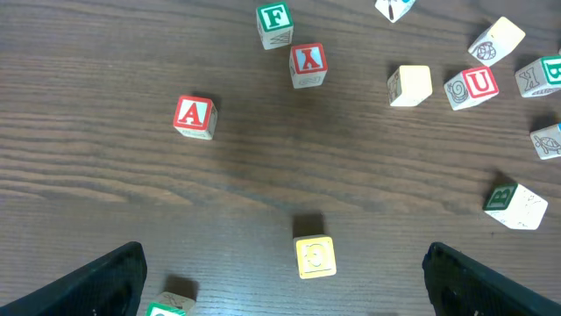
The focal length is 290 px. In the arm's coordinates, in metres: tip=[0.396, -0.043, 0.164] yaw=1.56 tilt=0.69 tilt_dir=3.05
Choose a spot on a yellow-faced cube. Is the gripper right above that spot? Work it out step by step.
Yellow-faced cube: at (314, 251)
Where the gripper would land: (268, 237)
Offset right in the picture ≈ 0.036 m
Offset up in the picture ≈ -0.010 m
Picture right, in the arm's axes = (cos(yaw), sin(yaw)) = (cos(1.56), sin(1.56)) = (0.011, 1.000)
Picture up, in the arm's axes = (-sin(yaw), cos(yaw)) = (-1.000, 0.011)
Move = offset right × picture right + offset up × picture up = 0.036 × (0.011, 1.000) + (-0.010) × (-1.000, 0.011) = (0.010, 0.036) m
Target = tip + move = (0.396, -0.043) + (0.010, 0.036) = (0.406, -0.007) m
Distance to move = √(0.010² + 0.036²) = 0.037 m
Lined up (within 0.02 m)? 0.037 ≥ 0.02, so no
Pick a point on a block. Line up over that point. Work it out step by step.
Block: at (500, 39)
Where the gripper would land: (268, 237)
Offset right in the picture ≈ 0.226 m
Offset up in the picture ≈ 0.191 m
Picture right, in the arm's axes = (cos(yaw), sin(yaw)) = (cos(1.56), sin(1.56)) = (0.011, 1.000)
Picture up, in the arm's axes = (-sin(yaw), cos(yaw)) = (-1.000, 0.011)
Move = offset right × picture right + offset up × picture up = 0.226 × (0.011, 1.000) + 0.191 × (-1.000, 0.011) = (-0.189, 0.228) m
Target = tip + move = (0.396, -0.043) + (-0.189, 0.228) = (0.207, 0.185) m
Distance to move = √((-0.189)² + 0.228²) = 0.296 m
Lined up before moving (within 0.02 m)? 0.296 ≥ 0.02, so no
